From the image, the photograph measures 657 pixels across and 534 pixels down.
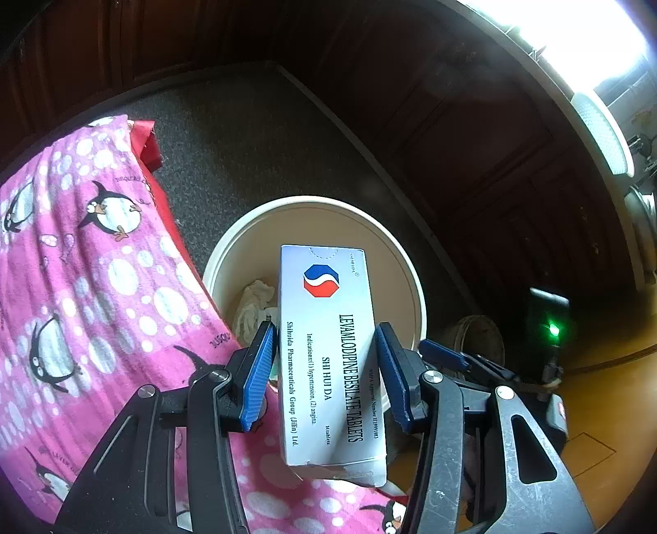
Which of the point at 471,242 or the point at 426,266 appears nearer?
the point at 471,242

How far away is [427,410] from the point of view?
65 millimetres

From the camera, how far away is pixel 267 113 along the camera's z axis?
0.928 metres

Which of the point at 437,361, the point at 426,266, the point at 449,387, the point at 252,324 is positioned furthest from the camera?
the point at 426,266

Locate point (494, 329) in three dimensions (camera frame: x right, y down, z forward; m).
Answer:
(0.553, 0.197, 0.677)

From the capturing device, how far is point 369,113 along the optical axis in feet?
2.844

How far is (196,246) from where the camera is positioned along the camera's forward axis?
25.98 inches

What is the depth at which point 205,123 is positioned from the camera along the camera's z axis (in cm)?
80.2

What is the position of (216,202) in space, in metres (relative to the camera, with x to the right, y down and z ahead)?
(-0.340, -0.210, 0.726)

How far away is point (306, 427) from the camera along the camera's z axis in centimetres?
8.7

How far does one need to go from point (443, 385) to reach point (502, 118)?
32.19 inches

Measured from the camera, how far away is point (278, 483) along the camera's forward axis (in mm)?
97

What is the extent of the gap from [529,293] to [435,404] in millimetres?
973

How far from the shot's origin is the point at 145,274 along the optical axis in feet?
0.412

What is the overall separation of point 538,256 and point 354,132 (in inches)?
34.70

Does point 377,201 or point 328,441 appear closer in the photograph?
point 328,441

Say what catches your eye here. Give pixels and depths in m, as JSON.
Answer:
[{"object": "glossy tablet box", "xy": [329, 353], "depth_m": 0.105}]

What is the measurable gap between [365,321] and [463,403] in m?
0.061
